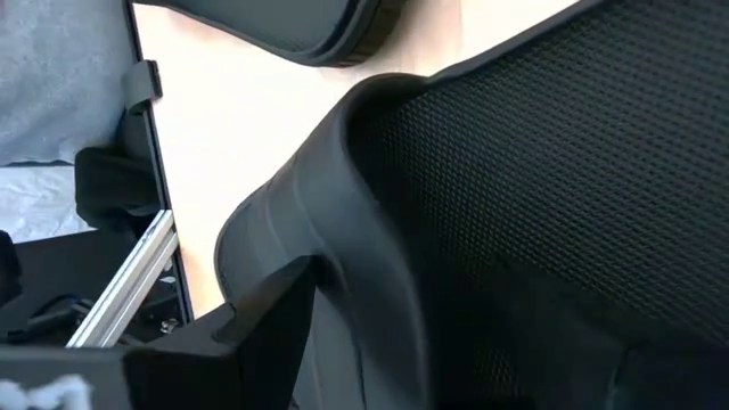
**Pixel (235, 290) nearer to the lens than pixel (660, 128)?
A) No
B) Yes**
A

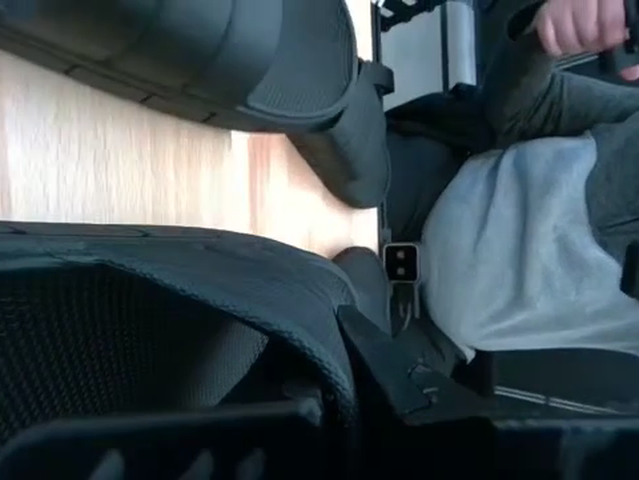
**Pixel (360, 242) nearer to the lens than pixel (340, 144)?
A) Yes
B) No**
B

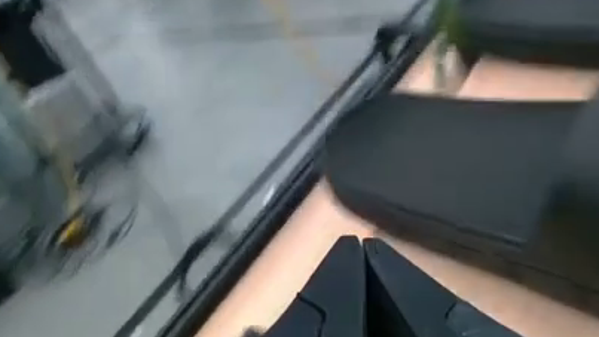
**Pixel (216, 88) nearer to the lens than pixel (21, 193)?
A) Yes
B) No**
B

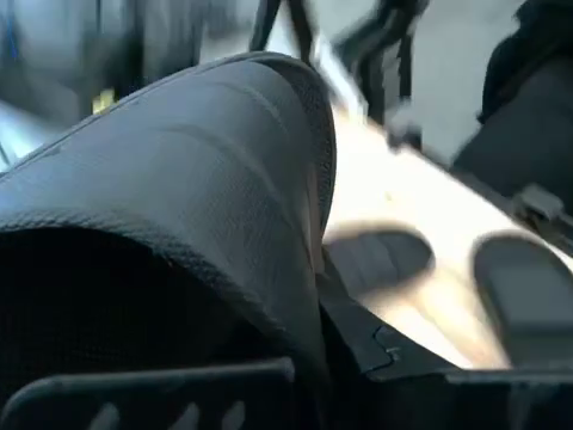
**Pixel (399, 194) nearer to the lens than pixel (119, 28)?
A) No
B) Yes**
B

